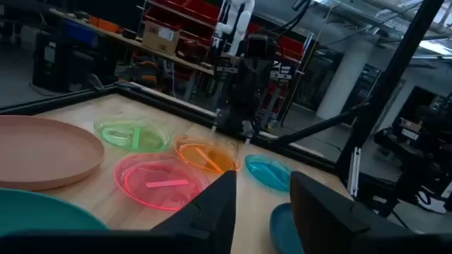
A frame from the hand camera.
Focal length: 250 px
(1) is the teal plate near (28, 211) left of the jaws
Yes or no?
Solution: yes
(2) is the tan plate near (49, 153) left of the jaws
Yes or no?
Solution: yes
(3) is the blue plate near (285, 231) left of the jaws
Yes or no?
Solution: no
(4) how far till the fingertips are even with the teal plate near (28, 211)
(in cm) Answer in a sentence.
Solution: In the pointing direction, the distance still to close between the jaws and the teal plate near (28, 211) is 12.0 cm.
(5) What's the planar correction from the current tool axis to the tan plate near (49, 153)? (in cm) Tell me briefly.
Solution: Go 30.1 cm left and 8.7 cm down.
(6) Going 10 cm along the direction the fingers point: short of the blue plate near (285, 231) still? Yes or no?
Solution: yes
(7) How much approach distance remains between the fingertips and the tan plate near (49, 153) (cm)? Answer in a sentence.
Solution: Only counting the approach direction, the tan plate near (49, 153) is forward of the fingertip plane by 24.2 cm.
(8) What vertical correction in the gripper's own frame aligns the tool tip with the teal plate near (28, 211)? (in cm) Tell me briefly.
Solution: It's 10.1 cm down in the gripper's frame.
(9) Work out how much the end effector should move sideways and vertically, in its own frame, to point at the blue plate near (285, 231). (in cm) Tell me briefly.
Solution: You'd move 5.8 cm right and 22.8 cm down.
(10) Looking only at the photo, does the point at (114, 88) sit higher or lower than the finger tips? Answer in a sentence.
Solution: The point at (114, 88) is higher in the photo.
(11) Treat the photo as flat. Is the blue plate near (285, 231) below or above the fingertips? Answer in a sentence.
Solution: The blue plate near (285, 231) appears below the fingertips in the photo.
